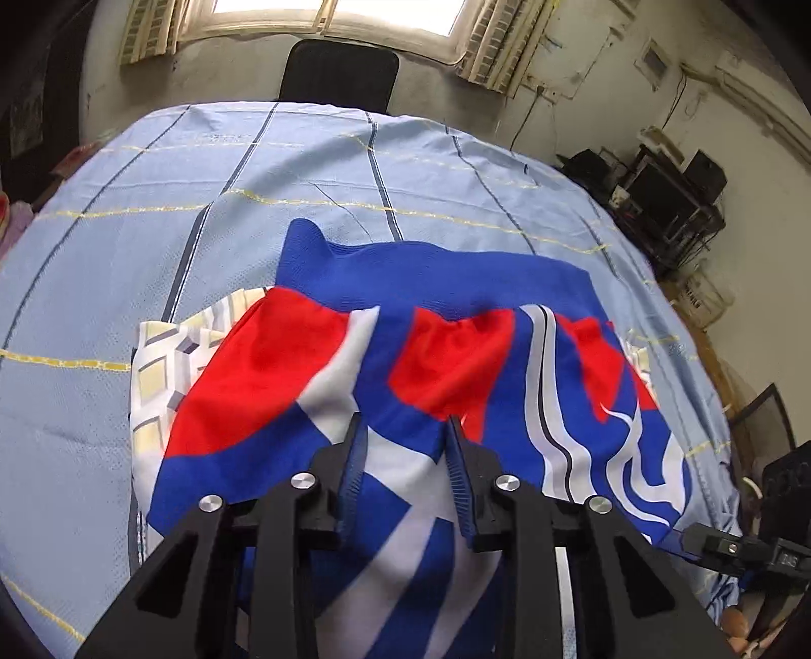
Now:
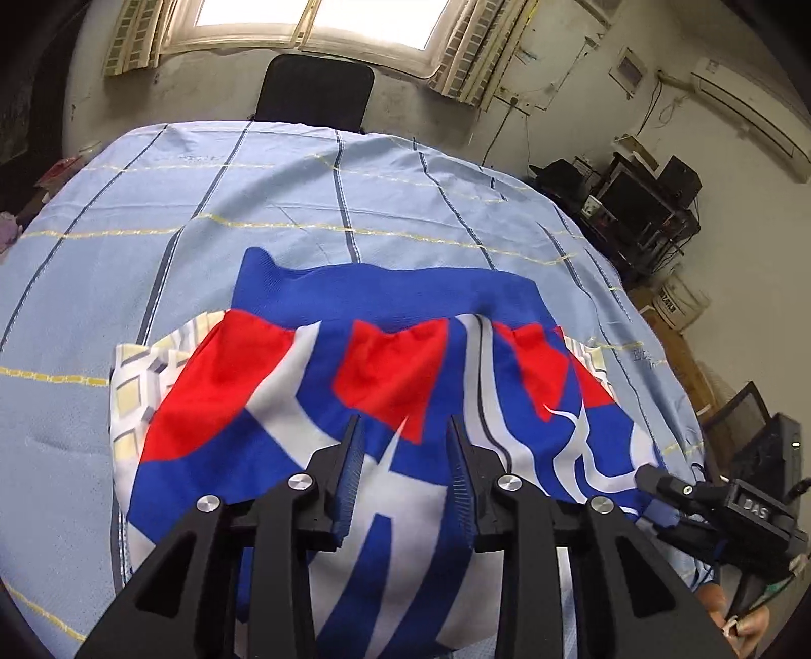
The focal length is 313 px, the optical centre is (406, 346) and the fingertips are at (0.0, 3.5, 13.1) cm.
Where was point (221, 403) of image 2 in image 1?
[262, 392]
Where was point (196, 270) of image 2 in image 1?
[226, 248]
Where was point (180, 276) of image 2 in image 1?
[208, 254]
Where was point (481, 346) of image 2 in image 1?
[545, 340]
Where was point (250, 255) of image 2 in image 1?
[296, 227]
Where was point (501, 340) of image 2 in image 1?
[563, 334]
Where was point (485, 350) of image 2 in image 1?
[548, 344]
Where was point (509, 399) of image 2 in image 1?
[568, 397]
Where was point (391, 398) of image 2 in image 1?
[451, 393]
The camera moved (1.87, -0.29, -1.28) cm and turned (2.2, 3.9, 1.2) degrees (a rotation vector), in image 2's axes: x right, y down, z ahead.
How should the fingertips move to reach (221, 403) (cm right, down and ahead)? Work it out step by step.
Match in image 1: (262, 392)
Lens distortion: too large to triangulate
Depth by eye ~ 11.5 cm
Right of the camera ~ -7.9 cm
Down from the camera ~ 2.5 cm
From the fingertips = (right, down, depth) - fingertips = (-7.9, 2.5, 11.5) - (0.0, 3.5, 13.1) = (-7.9, -1.0, -1.6) cm
Would the fingertips close on that exact spot? no
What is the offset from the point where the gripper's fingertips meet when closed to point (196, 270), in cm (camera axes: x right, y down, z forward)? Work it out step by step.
Match in image 1: (226, 248)
Lens distortion: too large to triangulate
Depth by eye ~ 19.2 cm
Right of the camera ~ -15.8 cm
Down from the camera ~ -5.7 cm
From the fingertips = (right, down, depth) - fingertips = (-15.8, -5.7, 19.2) - (0.0, 3.5, 13.1) = (-15.8, -9.2, 6.1) cm
Would the fingertips close on that exact spot? no
